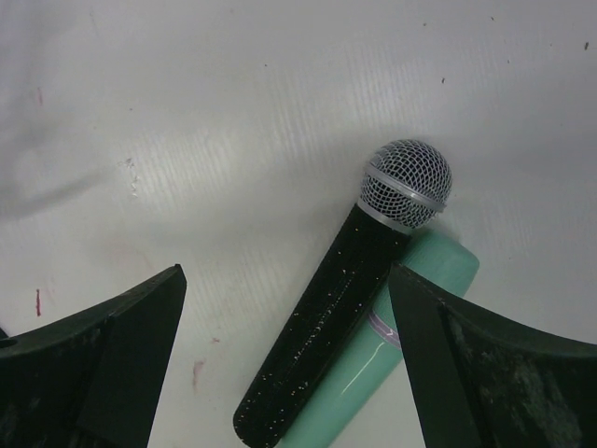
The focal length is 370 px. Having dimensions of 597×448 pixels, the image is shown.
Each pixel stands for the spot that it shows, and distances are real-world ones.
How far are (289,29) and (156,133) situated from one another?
112 millimetres

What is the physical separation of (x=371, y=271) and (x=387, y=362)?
0.063 meters

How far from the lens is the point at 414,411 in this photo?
272mm

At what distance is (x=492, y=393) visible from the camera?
7.0cm

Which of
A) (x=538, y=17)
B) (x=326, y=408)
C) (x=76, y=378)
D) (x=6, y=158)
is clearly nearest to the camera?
(x=76, y=378)

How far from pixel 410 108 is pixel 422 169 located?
0.186 ft

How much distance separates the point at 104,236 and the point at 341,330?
0.188 meters

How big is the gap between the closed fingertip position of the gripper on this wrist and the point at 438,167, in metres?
0.101

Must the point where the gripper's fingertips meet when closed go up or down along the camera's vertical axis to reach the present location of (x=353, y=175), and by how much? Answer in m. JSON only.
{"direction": "up", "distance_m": 0.052}

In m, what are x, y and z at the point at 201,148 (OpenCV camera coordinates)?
(-0.068, -0.052, 0.248)

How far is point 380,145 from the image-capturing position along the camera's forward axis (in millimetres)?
232

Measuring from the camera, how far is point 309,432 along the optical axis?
0.255 metres

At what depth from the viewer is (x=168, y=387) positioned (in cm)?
29.7

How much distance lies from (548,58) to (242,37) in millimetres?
182

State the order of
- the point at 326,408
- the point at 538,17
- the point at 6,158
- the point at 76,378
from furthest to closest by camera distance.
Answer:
the point at 6,158 > the point at 326,408 > the point at 538,17 > the point at 76,378

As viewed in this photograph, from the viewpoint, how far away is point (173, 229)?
264mm

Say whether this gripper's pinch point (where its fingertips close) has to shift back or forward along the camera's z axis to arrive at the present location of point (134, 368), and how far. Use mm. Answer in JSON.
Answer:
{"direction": "back", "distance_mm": 45}

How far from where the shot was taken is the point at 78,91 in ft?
0.821

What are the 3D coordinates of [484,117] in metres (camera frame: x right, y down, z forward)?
(0.111, -0.066, 0.220)

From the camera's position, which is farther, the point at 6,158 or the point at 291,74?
the point at 6,158

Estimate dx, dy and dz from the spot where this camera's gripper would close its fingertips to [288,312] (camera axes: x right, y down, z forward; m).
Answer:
(-0.003, 0.043, 0.118)

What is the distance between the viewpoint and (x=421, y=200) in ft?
0.622

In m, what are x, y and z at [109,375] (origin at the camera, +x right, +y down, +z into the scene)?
(-0.048, 0.037, 0.090)

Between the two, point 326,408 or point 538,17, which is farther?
point 326,408

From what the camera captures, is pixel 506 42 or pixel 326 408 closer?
pixel 506 42

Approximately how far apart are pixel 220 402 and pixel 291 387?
3.26 inches

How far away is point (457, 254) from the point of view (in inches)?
7.99
